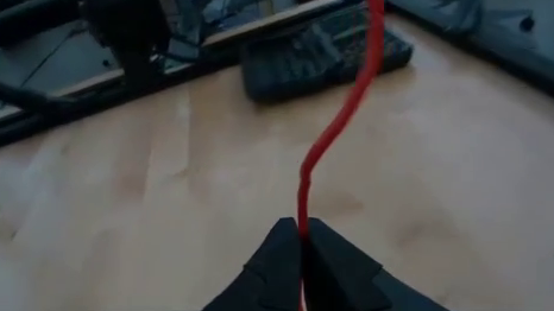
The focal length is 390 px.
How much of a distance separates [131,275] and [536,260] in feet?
0.825

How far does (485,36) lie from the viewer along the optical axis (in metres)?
0.380

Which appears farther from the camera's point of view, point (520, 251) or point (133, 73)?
point (133, 73)

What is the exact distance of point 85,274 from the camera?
0.284 m

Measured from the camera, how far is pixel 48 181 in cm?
42.5

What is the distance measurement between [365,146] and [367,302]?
10.56 inches

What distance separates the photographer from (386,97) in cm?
37.3

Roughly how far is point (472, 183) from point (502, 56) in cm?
15.8

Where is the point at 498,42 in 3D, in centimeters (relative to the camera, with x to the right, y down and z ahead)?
(20.4, -10.5, 36.5)

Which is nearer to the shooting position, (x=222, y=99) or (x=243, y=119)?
(x=243, y=119)

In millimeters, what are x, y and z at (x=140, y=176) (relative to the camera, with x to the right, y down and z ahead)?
(-135, 21, 377)

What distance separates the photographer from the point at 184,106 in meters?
0.485

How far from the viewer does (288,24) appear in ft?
1.945

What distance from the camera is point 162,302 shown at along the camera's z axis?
244 millimetres

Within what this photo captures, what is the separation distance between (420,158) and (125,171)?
28.4 cm

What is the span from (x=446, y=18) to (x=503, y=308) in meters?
0.345

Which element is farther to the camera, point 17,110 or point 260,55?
point 17,110

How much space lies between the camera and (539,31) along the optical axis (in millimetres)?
2038

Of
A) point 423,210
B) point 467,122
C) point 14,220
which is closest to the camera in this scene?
point 423,210

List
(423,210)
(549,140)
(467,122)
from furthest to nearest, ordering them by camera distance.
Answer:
(467,122), (549,140), (423,210)

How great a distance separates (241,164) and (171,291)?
0.438 feet

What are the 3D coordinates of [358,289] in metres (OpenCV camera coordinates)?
(0.014, 0.023, 0.066)

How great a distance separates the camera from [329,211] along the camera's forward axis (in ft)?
0.889
